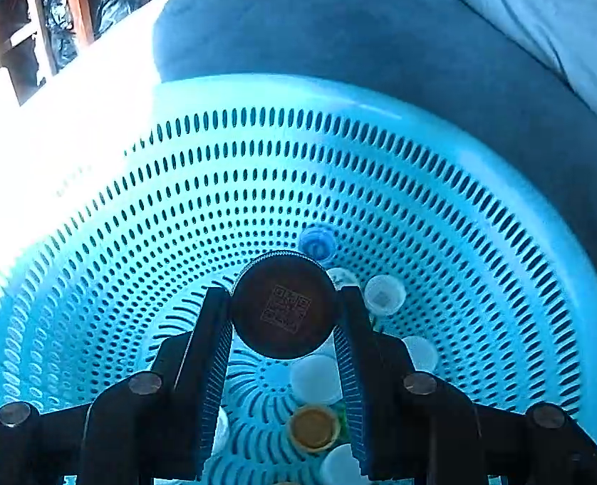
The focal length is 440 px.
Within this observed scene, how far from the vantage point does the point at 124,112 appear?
0.797ft

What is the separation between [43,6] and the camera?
0.933m

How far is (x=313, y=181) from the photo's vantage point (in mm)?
317

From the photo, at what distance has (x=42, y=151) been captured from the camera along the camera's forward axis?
20.9 centimetres

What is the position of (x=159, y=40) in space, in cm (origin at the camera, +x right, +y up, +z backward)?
(-17.5, 25.1, -48.8)

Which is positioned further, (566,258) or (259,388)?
(259,388)

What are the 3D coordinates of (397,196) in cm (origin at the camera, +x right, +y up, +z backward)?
(7.0, 3.1, -30.4)

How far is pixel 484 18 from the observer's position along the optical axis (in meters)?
0.704

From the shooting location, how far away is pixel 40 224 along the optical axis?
0.209 meters

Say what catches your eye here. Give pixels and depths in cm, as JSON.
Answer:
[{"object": "brown cap", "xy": [286, 313], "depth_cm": 11.0}, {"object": "blue bed cover", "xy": [348, 9], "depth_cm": 62.0}, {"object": "turquoise basket", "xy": [526, 223], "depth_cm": 24.2}]

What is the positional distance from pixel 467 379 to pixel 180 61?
0.443m

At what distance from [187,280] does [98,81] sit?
11.34 inches

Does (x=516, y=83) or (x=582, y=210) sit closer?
(x=582, y=210)

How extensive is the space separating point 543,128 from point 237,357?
49.2 centimetres

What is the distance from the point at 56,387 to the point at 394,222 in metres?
0.247

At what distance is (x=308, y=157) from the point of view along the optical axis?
1.000 ft

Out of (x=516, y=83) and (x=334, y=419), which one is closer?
(x=334, y=419)

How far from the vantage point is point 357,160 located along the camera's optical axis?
0.992 feet
